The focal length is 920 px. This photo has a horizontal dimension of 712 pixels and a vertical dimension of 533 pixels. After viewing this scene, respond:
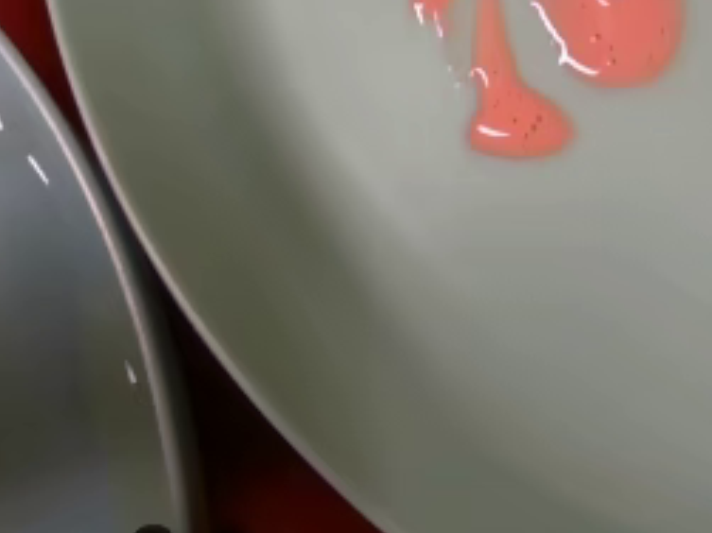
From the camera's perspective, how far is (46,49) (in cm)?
12.1

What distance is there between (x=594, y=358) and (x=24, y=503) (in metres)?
0.073

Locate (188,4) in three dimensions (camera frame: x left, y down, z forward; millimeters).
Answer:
(19, -29, 101)

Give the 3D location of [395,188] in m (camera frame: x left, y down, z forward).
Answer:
(-0.004, -0.008, 0.098)

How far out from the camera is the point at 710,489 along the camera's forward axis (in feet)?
0.282

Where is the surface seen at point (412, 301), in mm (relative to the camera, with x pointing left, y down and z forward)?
(-5, 3, 96)

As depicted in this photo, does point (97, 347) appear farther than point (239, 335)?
Yes

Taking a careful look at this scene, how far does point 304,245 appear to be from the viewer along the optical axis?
97 millimetres

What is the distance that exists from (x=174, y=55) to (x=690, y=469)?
0.064m

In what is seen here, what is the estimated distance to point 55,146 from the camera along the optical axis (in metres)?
0.110

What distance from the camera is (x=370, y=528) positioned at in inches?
4.06

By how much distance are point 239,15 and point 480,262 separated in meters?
0.038

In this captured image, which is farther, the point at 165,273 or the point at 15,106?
the point at 15,106

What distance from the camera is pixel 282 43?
101mm

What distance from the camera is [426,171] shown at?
0.097 metres

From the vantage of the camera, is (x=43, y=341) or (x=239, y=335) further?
(x=43, y=341)

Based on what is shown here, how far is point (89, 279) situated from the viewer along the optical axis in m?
0.111

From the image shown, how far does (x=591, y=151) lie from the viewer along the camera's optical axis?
9.1 centimetres

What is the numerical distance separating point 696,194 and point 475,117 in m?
0.021

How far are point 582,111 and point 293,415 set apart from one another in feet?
0.130

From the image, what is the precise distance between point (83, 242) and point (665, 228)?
6.5cm
